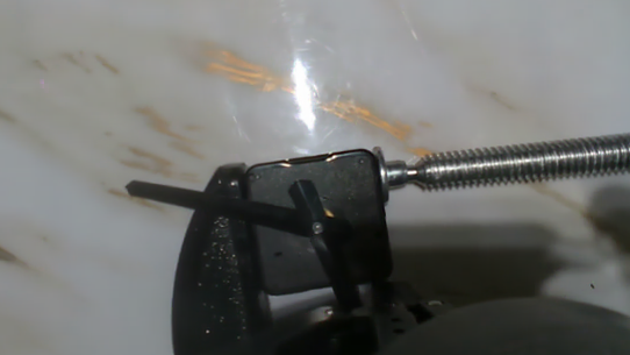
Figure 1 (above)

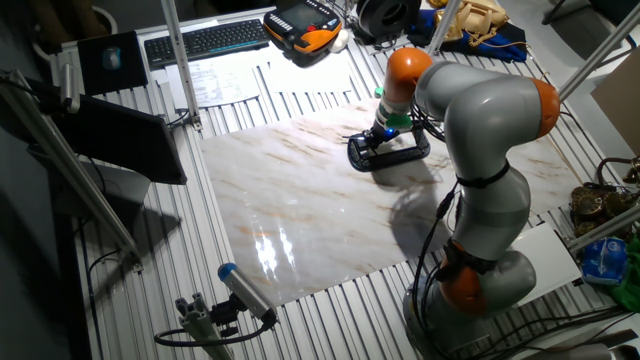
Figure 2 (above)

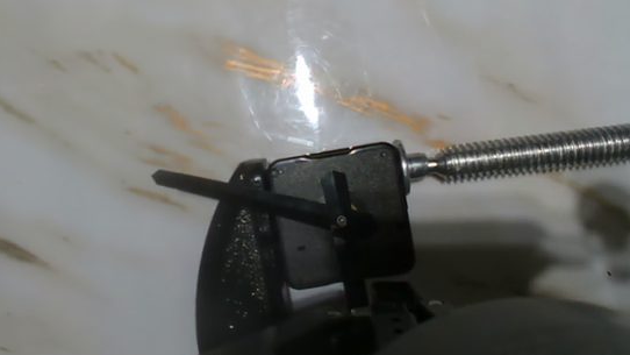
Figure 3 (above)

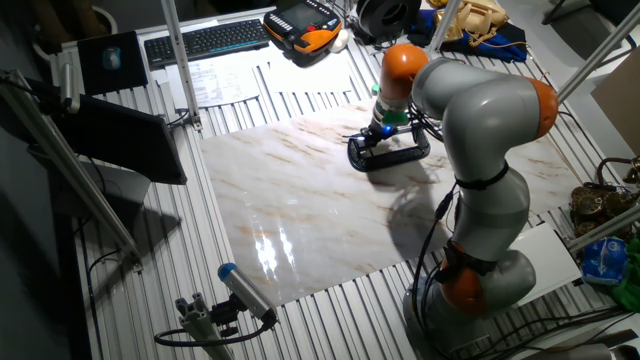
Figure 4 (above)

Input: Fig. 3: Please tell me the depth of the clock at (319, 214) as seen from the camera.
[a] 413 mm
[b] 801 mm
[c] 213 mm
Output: c
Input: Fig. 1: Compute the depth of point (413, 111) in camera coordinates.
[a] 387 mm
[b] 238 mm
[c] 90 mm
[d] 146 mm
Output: b
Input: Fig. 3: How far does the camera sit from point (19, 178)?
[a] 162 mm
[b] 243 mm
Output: b
